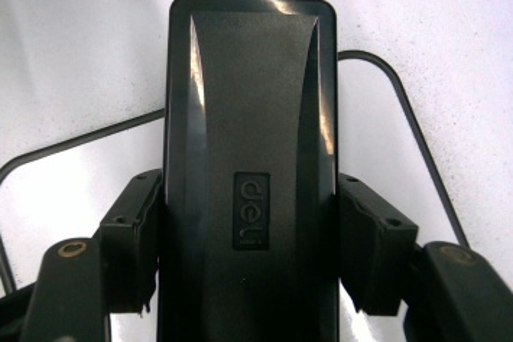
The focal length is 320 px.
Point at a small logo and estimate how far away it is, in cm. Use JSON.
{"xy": [250, 196], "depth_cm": 7.7}
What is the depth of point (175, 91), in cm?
7.9
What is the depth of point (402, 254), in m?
0.061
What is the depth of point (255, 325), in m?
0.075
